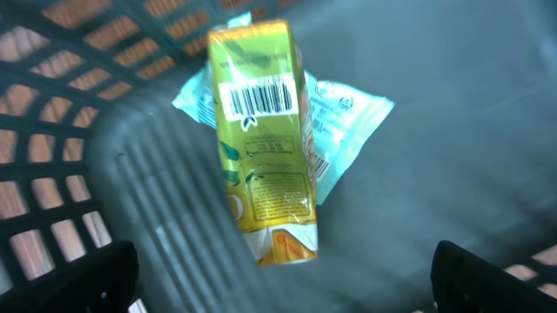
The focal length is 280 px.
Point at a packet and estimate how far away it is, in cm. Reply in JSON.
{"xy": [262, 105], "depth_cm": 14.4}
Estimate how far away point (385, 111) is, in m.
0.192
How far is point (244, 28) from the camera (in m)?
0.136
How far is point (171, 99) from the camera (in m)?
0.219
